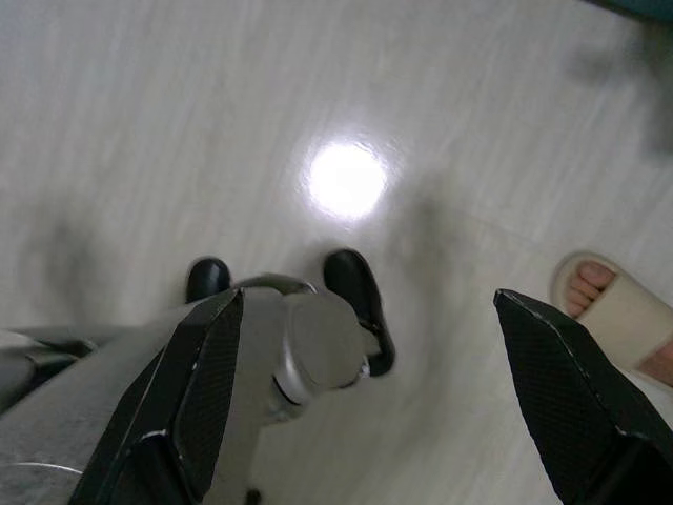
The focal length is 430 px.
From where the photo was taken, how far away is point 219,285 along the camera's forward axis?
2.177 ft

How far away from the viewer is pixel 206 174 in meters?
0.643

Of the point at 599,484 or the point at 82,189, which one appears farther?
the point at 82,189

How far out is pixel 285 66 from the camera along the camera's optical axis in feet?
2.037

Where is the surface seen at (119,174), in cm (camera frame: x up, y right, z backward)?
(11.3, -33.1, -65.1)

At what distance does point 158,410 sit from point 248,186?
0.596 meters

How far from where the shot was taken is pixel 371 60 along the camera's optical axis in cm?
61.4

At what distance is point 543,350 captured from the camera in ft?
0.291

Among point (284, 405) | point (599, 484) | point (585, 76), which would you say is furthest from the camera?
point (585, 76)

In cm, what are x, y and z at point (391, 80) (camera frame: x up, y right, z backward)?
(24.1, 8.0, -61.5)

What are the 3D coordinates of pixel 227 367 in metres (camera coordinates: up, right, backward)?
(-0.027, -0.025, -0.097)

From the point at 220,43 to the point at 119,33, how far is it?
152 mm

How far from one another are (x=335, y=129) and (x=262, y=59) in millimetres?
147

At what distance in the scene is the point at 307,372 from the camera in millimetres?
263

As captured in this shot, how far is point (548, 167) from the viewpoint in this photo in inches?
24.23

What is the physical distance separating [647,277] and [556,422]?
0.683m

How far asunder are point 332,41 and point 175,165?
29.5 cm

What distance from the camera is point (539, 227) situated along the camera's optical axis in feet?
2.051

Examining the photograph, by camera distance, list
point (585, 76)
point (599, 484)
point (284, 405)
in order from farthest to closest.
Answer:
1. point (585, 76)
2. point (284, 405)
3. point (599, 484)

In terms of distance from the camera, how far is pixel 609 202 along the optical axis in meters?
0.617

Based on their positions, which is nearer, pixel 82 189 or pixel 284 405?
pixel 284 405

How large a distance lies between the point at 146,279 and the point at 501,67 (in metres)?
0.614
